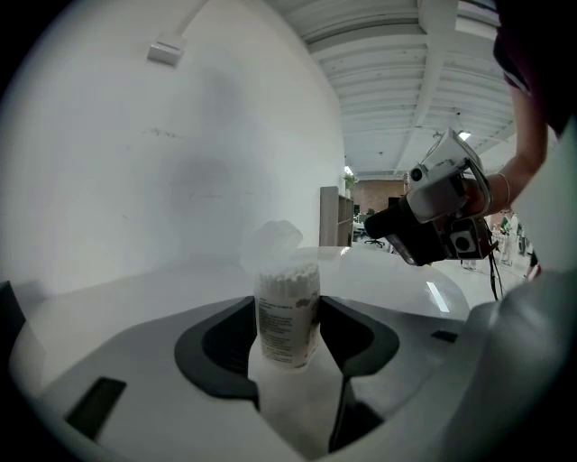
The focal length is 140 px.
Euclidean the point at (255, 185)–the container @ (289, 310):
47 centimetres
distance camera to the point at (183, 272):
25 centimetres
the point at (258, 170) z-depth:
47 centimetres
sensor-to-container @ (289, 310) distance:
7 centimetres
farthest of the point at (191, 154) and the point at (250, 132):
the point at (250, 132)
